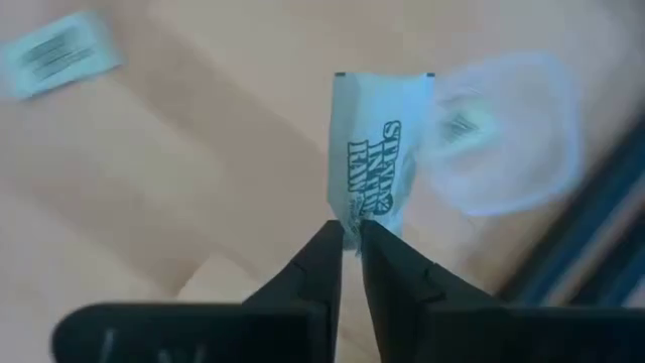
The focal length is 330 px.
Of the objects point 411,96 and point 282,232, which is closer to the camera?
point 411,96

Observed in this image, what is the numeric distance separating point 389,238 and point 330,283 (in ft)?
0.10

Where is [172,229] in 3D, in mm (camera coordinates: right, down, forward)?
(-98, 31, 211)

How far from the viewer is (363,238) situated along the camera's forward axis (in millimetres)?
101

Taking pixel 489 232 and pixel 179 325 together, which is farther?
pixel 489 232

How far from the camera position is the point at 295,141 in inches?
8.44

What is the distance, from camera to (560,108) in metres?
0.23

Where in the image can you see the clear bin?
(499, 136)

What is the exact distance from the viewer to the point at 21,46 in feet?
0.64

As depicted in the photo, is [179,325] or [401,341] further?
[401,341]

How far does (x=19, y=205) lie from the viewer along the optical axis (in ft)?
0.67

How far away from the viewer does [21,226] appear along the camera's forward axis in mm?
205

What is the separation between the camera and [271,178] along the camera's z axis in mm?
215

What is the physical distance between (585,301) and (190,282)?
29.2cm

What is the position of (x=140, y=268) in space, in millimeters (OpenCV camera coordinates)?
(-121, 57, 213)

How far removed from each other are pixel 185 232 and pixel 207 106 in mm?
83

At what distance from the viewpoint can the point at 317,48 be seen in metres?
0.21
